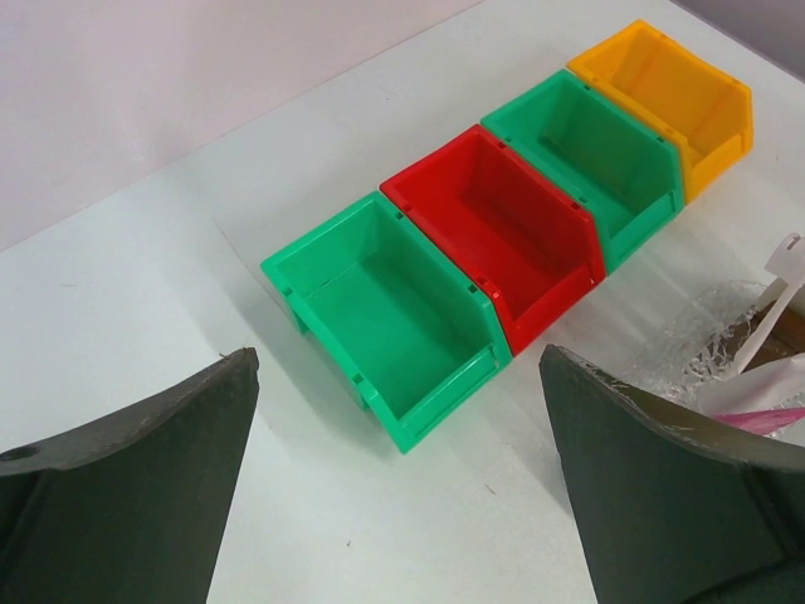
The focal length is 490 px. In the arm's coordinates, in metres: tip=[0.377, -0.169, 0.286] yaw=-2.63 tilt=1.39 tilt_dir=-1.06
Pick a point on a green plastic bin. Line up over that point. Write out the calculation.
Green plastic bin: at (406, 326)
Where the gripper would land: (407, 495)
Gap right in the picture ≈ 0.001 m
Gap up in the picture ≈ 0.146 m
Picture right, in the arm's axes = (cos(yaw), sin(yaw)) = (cos(-2.63), sin(-2.63)) = (-0.872, -0.490)
Picture up, in the arm's axes = (-sin(yaw), cos(yaw)) = (0.490, -0.872)
Move = gap right × picture right + gap up × picture up = 0.001 × (-0.872, -0.490) + 0.146 × (0.490, -0.872) = (0.071, -0.128) m
Goal = tip + move = (0.377, -0.169) + (0.071, -0.128) = (0.448, -0.297) m
Distance to move = √(0.071² + (-0.128)²) = 0.146 m
Lined up before the move (within 0.02 m)? 0.146 ≥ 0.02, so no
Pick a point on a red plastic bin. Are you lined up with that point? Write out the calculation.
Red plastic bin: at (501, 220)
Where the gripper would land: (407, 495)
Gap right in the picture ≈ 0.099 m
Gap up in the picture ≈ 0.266 m
Picture right, in the arm's axes = (cos(yaw), sin(yaw)) = (cos(-2.63), sin(-2.63)) = (-0.872, -0.490)
Picture up, in the arm's axes = (-sin(yaw), cos(yaw)) = (0.490, -0.872)
Move = gap right × picture right + gap up × picture up = 0.099 × (-0.872, -0.490) + 0.266 × (0.490, -0.872) = (0.044, -0.280) m
Goal = tip + move = (0.377, -0.169) + (0.044, -0.280) = (0.421, -0.449) m
Distance to move = √(0.044² + (-0.280)²) = 0.283 m
Lined up (within 0.02 m)? 0.283 ≥ 0.02, so no
